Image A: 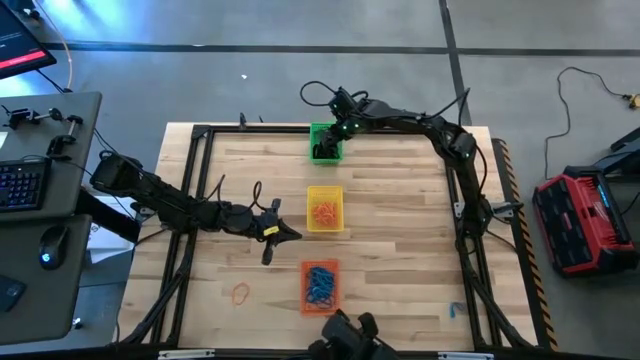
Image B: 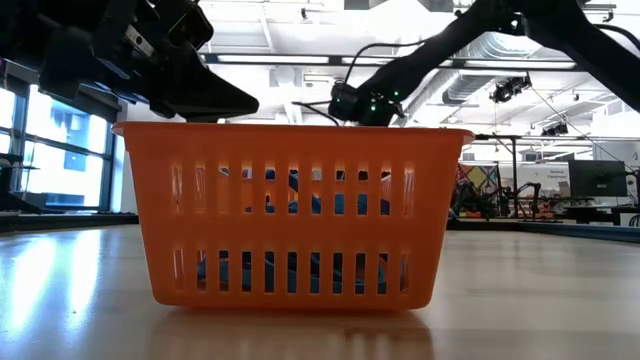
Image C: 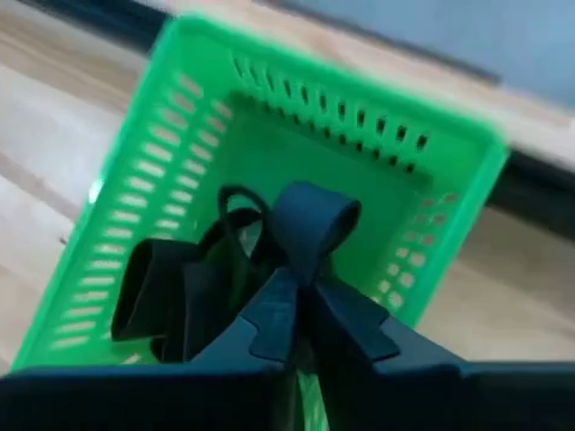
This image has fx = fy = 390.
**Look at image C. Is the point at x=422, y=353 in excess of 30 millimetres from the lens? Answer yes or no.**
Yes.

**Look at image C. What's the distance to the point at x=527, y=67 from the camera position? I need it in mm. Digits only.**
155

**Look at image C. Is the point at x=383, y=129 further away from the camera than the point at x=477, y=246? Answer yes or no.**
No.

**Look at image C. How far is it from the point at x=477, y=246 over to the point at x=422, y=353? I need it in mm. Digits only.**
108

